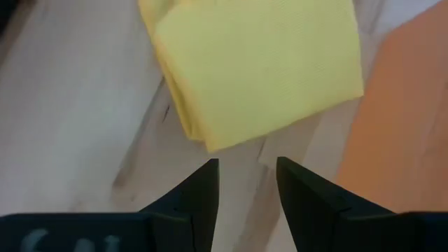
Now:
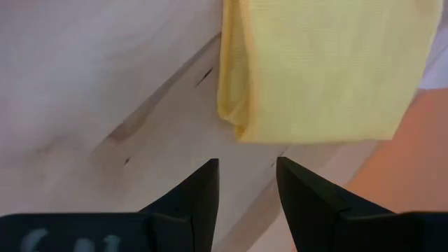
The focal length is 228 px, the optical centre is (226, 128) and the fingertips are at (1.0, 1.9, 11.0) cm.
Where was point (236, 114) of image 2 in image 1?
[197, 133]
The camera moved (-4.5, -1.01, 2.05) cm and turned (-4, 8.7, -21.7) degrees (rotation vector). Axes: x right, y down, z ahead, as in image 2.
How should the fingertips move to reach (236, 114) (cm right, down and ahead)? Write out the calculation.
Same point in image 1: (197, 133)
Lens distortion: small
Without the rotation = (197, 133) rotated by (4, -8.7, 21.7) degrees = (165, 99)
Disparity in x = 165 − 236 = -71 px
Pixels from centre = 165 − 226 = -61 px
Depth = (focal length × move right − pixels from centre × move ahead) ÷ disparity = (228 × (-4.5) − (-61) × 2.05) ÷ (-71) = (-1026 − (-125.05)) ÷ (-71) = -900.95 ÷ (-71) = 12.7 cm
Right of the camera = (x − centre x) × depth ÷ focal length = (236 − 226) × 12.7 ÷ 228 = 0.6 cm
Down from the camera = (y − centre y) × depth ÷ focal length = (114 − 128) × 12.7 ÷ 228 = -0.8 cm
From the fingertips = (right, down, depth) − fingertips = (0.6, -0.8, 12.7) − (1.0, 1.9, 11.0) = (-0.4, -2.7, 1.7) cm
Is that point where the fingertips would close? no
